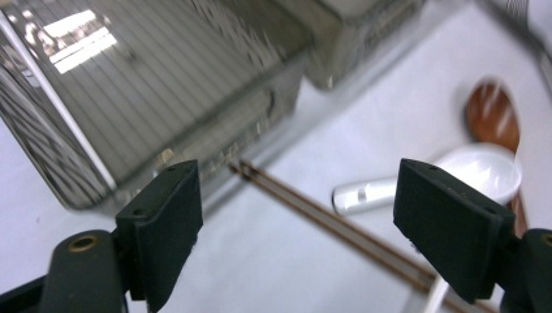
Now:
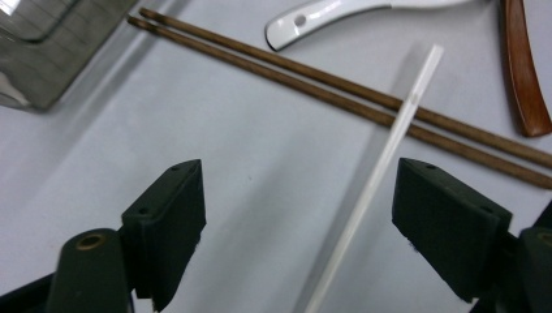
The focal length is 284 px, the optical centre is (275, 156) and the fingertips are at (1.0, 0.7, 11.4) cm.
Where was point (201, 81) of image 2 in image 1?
[275, 226]
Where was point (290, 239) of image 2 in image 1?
out of view
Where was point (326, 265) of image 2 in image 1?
out of view
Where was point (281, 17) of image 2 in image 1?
[347, 189]
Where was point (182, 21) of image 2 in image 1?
[271, 174]
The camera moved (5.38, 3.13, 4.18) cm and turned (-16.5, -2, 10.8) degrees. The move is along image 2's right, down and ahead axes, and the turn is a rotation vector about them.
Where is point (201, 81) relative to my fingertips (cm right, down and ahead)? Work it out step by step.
Match in image 1: (275, 226)
Lens distortion: small
Without the rotation = (275, 226) rotated by (16.5, 2, -10.8) degrees = (290, 141)
Shift in x = 290 − 201 = 89 px
Pixels from centre = 290 − 275 = 15 px
Depth = (focal length × move right − pixels from centre × move ahead) ÷ shift = (284 × 5.38 − 15 × 4.18) ÷ 89 = (1527.92 − 62.7) ÷ 89 = 1465.22 ÷ 89 = 16.5 cm
Right of the camera = (x − centre x) × depth ÷ focal length = (201 − 275) × 16.5 ÷ 284 = -4.3 cm
Down from the camera = (y − centre y) × depth ÷ focal length = (81 − 156) × 16.5 ÷ 284 = -4.4 cm
From the fingertips = (right, down, depth) − fingertips = (-4.3, -4.4, 16.5) − (1.0, 0.7, 11.4) = (-5.3, -5.1, 5.1) cm
Would the fingertips close on that exact spot? no
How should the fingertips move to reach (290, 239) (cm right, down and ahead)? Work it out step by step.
Match in image 1: out of view, so can't triangulate
Estimated depth ≈ 15.3 cm
Right of the camera = (x − centre x) × depth ÷ focal length = (290 − 275) × 15.3 ÷ 284 = 0.8 cm
Down from the camera = (y − centre y) × depth ÷ focal length = (239 − 156) × 15.3 ÷ 284 = 4.5 cm
From the fingertips = (right, down, depth) − fingertips = (0.8, 4.5, 15.3) − (1.0, 0.7, 11.4) = (-0.2, 3.8, 3.9) cm
Would the fingertips close on that exact spot? no
